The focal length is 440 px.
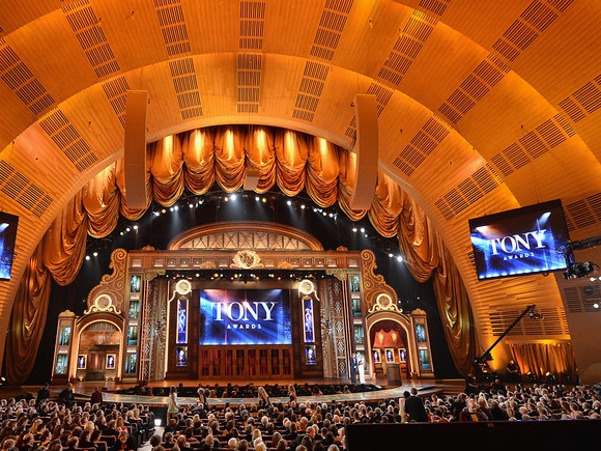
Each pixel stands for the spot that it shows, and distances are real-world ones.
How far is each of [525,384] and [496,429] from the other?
16.8 metres

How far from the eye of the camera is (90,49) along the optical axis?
12.2 meters

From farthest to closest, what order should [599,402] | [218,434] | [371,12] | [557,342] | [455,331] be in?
[455,331] > [557,342] > [371,12] > [599,402] > [218,434]

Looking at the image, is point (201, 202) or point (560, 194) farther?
point (201, 202)

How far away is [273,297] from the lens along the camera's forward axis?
23.1 metres

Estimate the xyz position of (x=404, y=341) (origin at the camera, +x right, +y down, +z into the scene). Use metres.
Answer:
(5.08, 5.75, 23.50)

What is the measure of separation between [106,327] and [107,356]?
4.50ft

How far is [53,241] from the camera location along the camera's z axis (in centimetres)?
1792

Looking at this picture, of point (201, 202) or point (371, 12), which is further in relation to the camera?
point (201, 202)

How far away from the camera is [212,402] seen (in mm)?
15691

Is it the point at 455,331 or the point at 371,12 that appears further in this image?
the point at 455,331

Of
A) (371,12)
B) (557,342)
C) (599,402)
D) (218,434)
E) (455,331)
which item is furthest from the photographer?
(455,331)

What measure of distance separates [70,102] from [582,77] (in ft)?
49.4

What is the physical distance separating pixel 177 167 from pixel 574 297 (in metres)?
14.7

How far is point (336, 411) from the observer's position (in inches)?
388

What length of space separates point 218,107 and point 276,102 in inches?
93.2

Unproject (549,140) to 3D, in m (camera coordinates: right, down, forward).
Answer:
(7.07, -2.49, 13.51)

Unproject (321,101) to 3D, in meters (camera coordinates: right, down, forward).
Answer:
(0.75, -4.80, 16.91)

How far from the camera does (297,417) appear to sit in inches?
367

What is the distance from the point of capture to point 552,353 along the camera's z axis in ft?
55.8

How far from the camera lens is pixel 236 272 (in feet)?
72.1

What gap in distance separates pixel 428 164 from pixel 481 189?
2.03 meters

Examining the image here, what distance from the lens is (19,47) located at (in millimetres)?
11318
